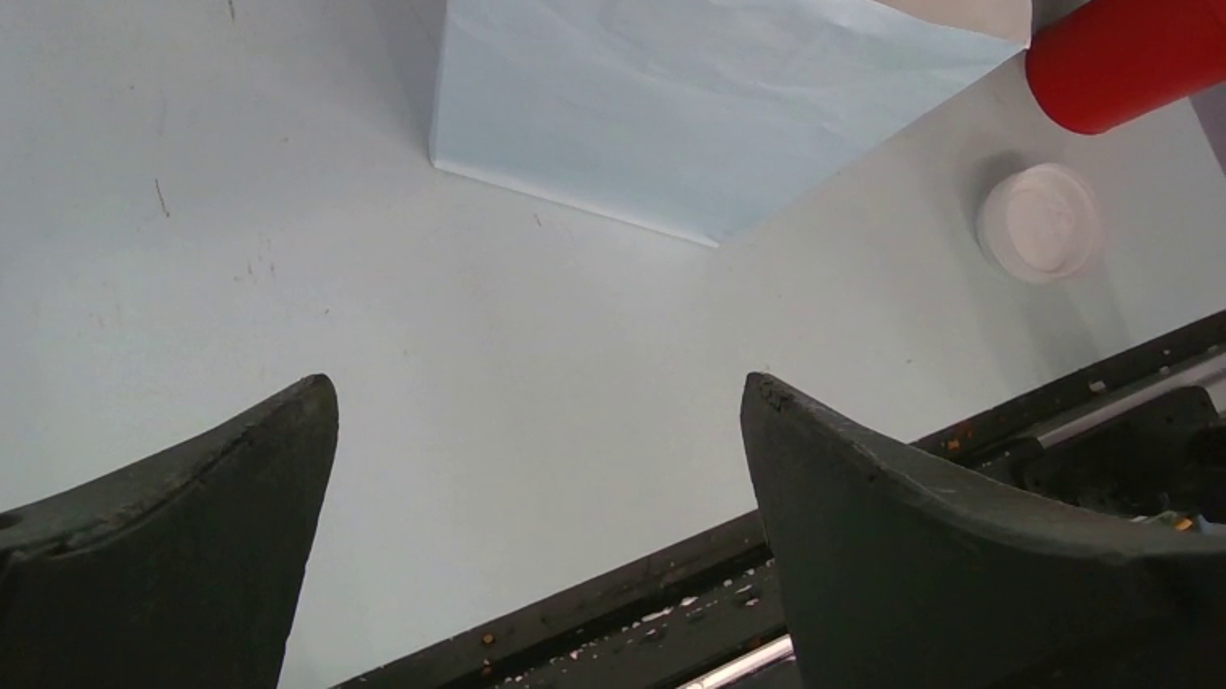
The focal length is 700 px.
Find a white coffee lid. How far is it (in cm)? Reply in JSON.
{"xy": [1042, 236], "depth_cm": 54.1}
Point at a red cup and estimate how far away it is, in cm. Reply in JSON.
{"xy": [1128, 55], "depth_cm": 52.4}
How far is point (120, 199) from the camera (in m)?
0.43
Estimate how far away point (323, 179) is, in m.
0.46
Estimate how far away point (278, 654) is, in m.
0.12
